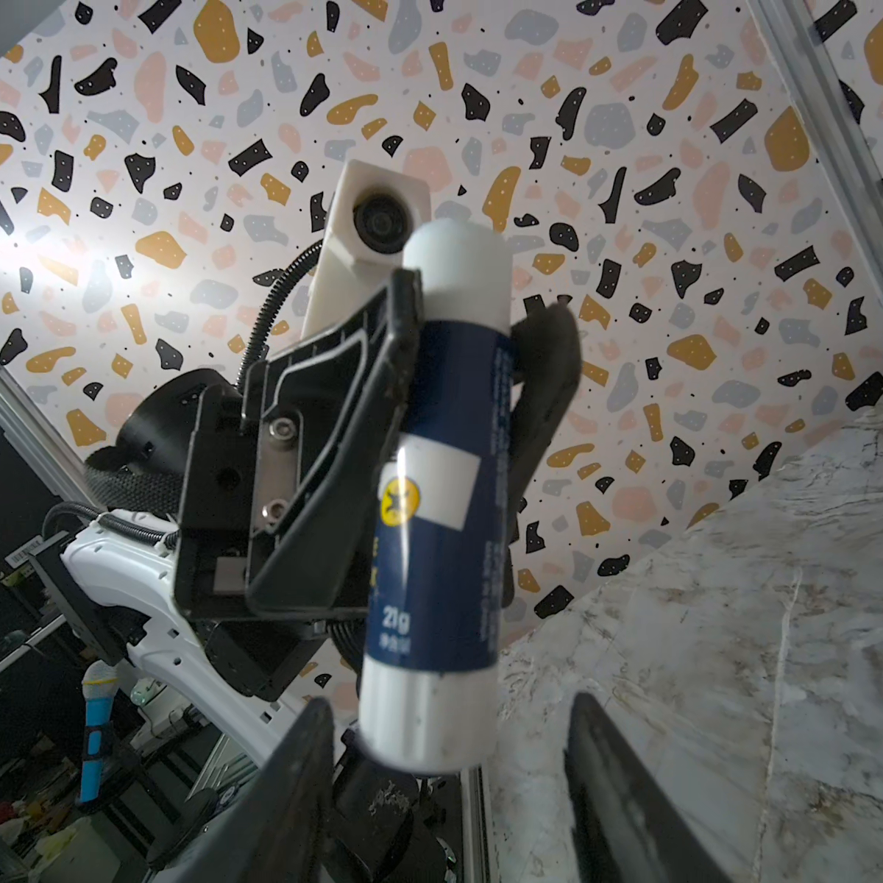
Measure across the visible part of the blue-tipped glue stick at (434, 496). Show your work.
Physical size ≈ 2.3 cm
Opposite edges: (379, 493), (505, 500)
Size in pixels = √((505 − 379)² + (500 − 493)²) = 126 px
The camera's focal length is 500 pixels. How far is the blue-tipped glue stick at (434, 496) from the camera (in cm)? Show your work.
Distance = focal length × physical size ÷ size in pixels = 500 × 2.3 ÷ 126 = 9.1 cm
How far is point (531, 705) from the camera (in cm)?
54.6
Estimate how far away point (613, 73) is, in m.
0.608
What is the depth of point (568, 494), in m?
0.698
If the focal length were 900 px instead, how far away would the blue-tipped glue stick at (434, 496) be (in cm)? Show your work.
Distance = focal length × physical size ÷ size in pixels = 900 × 2.3 ÷ 126 = 16.4 cm
